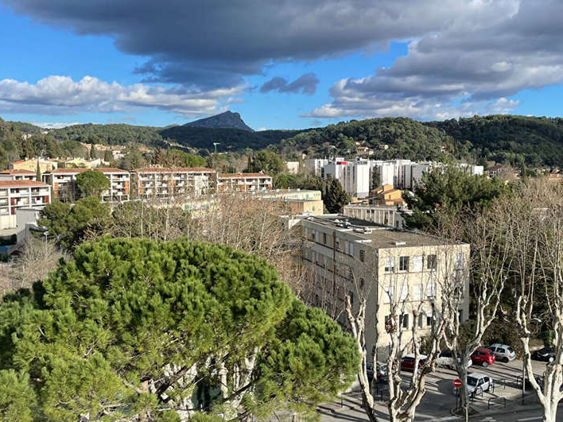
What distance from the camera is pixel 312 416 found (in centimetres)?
1193

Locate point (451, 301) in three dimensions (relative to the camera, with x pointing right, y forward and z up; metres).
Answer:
(7.21, 21.98, -3.85)

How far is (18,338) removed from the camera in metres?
10.0

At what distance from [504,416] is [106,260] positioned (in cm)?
2118

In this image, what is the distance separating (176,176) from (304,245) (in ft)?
124

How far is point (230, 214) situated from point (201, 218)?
3.28 m

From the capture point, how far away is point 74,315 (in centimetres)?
1020

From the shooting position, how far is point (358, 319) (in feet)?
57.1

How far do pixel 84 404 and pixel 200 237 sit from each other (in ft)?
69.0

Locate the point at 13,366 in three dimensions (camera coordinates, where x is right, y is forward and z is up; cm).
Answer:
(-489, 1018, -287)

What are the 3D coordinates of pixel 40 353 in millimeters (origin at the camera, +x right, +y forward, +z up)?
(-4299, 9922, -2565)

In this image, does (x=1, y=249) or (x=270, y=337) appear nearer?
(x=270, y=337)

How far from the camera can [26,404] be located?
954cm

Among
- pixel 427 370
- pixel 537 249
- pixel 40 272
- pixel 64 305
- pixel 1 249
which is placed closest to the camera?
pixel 64 305

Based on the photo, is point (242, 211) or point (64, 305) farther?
point (242, 211)

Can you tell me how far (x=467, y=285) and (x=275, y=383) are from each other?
83.0 feet

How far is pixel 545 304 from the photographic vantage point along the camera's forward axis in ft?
107

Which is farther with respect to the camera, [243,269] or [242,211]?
[242,211]

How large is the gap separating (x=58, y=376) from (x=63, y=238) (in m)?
52.5

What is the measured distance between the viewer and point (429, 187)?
42.7 m

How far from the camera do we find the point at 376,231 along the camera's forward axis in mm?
37888

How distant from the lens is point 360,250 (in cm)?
3305

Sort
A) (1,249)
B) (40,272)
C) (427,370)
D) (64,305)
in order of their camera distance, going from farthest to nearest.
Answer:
1. (1,249)
2. (40,272)
3. (427,370)
4. (64,305)
